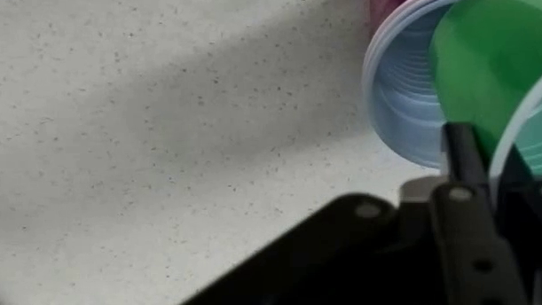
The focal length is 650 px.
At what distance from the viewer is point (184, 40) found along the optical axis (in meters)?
0.418

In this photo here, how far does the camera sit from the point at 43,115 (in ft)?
1.486

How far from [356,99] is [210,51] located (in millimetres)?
103

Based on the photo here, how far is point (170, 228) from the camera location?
512mm

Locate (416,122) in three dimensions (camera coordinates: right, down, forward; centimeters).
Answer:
(6.2, -1.3, 27.2)

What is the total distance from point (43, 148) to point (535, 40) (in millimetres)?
381

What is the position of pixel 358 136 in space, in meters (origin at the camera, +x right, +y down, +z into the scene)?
(0.063, -0.012, 0.459)

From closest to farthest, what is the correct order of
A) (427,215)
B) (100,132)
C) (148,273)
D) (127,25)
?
(427,215) < (127,25) < (100,132) < (148,273)

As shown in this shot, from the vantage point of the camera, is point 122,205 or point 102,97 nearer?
point 102,97

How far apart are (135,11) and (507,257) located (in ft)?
1.135

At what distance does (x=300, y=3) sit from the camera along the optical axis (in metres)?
0.401

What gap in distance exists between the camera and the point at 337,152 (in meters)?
0.468

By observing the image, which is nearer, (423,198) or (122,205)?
(423,198)

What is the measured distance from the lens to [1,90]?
442 mm

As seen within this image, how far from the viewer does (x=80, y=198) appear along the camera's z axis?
0.495 m

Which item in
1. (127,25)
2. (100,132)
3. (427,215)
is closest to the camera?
(427,215)

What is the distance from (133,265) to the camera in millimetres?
535

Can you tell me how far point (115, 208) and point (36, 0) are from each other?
0.165 metres

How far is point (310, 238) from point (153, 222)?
0.406 m

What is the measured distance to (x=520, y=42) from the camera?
6.59 inches

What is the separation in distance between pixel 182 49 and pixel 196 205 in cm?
12.9

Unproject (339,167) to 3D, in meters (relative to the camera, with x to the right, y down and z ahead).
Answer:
(0.051, 0.011, 0.476)

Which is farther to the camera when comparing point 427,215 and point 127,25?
point 127,25
